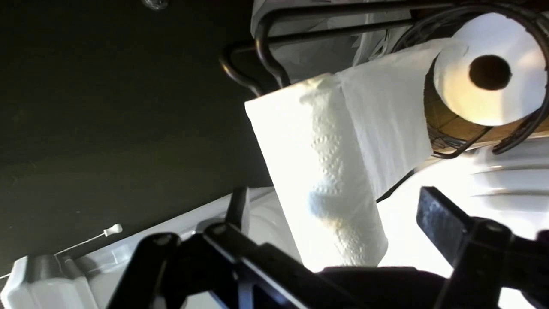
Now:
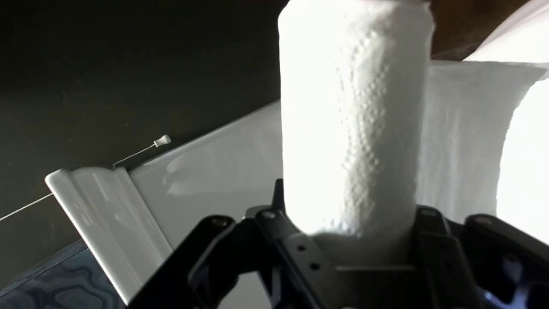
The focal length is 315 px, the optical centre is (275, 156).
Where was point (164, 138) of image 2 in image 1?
[116, 227]
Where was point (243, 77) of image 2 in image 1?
[202, 171]
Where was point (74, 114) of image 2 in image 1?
[22, 200]
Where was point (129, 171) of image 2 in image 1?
[89, 280]
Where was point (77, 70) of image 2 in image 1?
[36, 155]
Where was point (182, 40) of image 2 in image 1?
[149, 134]
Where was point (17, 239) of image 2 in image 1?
out of view
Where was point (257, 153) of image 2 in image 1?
hidden
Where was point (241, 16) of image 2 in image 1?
[206, 116]
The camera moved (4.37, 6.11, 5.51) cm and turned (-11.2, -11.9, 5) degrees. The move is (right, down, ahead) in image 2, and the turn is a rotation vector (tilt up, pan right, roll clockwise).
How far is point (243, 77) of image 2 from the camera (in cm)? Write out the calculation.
Match in image 1: (202, 171)
Lens distortion: small
Corrected for the turn = (202, 171) rotated by (11.2, 11.9, -5) degrees = (267, 113)
Parallax in y = 113 − 77 = 36 px
Pixels from centre = 113 − 156 = -43 px
Depth = (focal length × move down − pixels from centre × move ahead) ÷ parallax = (315 × 6.11 − (-43) × 5.51) ÷ 36 = (1924.65 − (-236.93)) ÷ 36 = 2161.58 ÷ 36 = 60.0 cm
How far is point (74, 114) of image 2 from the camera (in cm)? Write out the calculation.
Match in image 1: (22, 200)
Lens distortion: small
Corrected for the turn = (22, 200) rotated by (11.2, 11.9, -5) degrees = (119, 153)
Parallax in x = 119 − 74 = 45 px
Pixels from centre = 119 − 275 = -156 px
Depth = (focal length × move right − pixels from centre × move ahead) ÷ parallax = (315 × 4.37 − (-156) × 5.51) ÷ 45 = (1376.55 − (-859.56)) ÷ 45 = 2236.11 ÷ 45 = 49.7 cm
